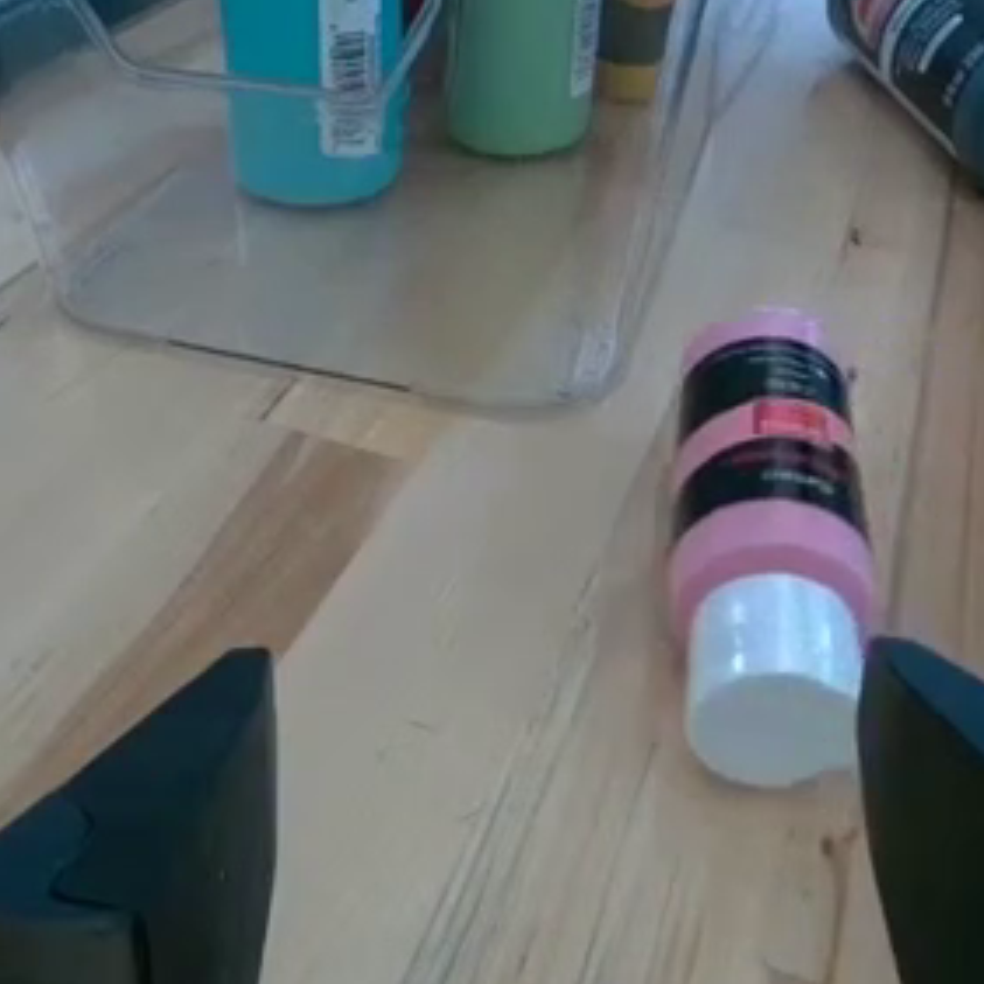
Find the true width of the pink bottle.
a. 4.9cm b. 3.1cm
b

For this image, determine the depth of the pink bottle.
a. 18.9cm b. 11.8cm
a

